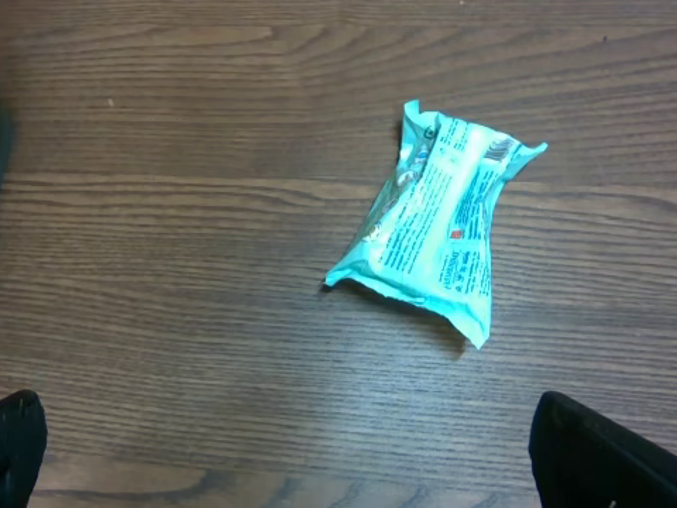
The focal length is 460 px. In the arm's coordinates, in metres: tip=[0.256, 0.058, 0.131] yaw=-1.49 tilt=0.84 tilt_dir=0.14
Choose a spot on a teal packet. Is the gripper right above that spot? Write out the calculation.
Teal packet: at (418, 258)
Going straight down, the gripper lands at: (296, 430)
Offset right in the image ≈ 0.059 m
Offset up in the image ≈ 0.077 m
Image right, in the arm's axes = (cos(yaw), sin(yaw)) = (cos(-1.49), sin(-1.49)) = (0.081, -0.997)
Image up, in the arm's axes = (-sin(yaw), cos(yaw)) = (0.997, 0.081)
Move = offset right × image right + offset up × image up = 0.059 × (0.081, -0.997) + 0.077 × (0.997, 0.081) = (0.082, -0.053) m
Target = tip + move = (0.256, 0.058) + (0.082, -0.053) = (0.338, 0.005) m
Length of the move = √(0.082² + (-0.053)²) = 0.098 m
Lined up (within 0.02 m)? 0.098 ≥ 0.02, so no
